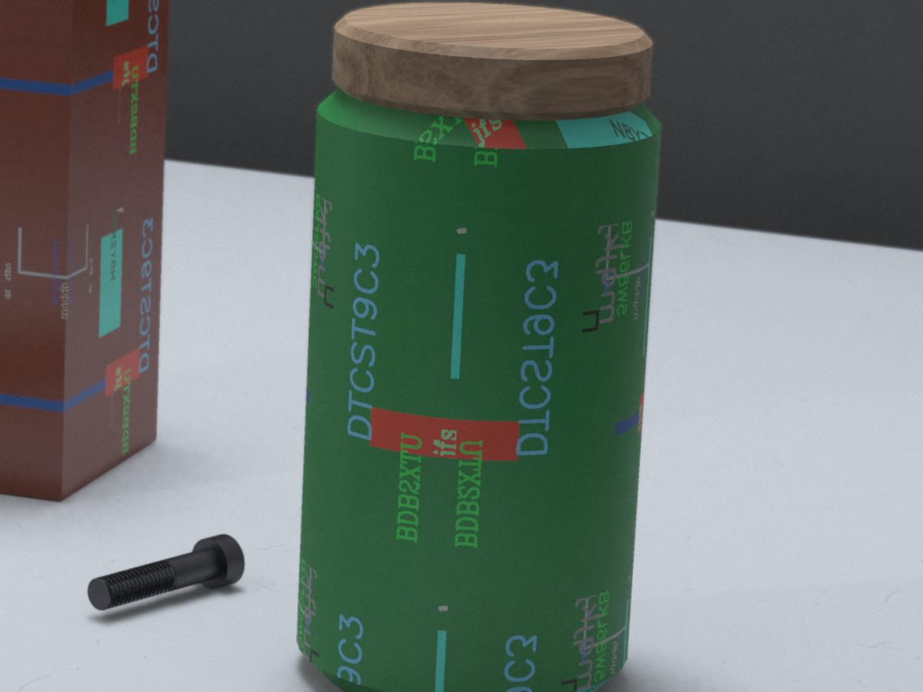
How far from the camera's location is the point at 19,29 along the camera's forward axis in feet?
2.780

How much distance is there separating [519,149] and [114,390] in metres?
0.233

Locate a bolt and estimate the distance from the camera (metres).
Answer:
[172, 573], 0.795 metres

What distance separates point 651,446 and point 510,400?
0.250 meters

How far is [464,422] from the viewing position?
2.330 feet

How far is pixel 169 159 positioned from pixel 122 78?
514mm

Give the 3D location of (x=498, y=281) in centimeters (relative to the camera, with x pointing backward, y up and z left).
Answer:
(-70.3, 1.3, -0.8)

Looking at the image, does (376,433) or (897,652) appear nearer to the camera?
(376,433)

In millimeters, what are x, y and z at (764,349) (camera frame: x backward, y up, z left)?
(-1074, -1, -96)

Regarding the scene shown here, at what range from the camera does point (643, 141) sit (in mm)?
715

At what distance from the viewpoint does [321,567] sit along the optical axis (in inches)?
28.99

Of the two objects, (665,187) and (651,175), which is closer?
(651,175)

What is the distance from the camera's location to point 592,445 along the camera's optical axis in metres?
0.721

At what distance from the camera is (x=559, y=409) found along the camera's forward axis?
71.4 cm

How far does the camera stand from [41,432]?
87.0 cm

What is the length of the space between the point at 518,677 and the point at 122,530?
162 mm

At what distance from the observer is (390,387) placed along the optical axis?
71.3 cm
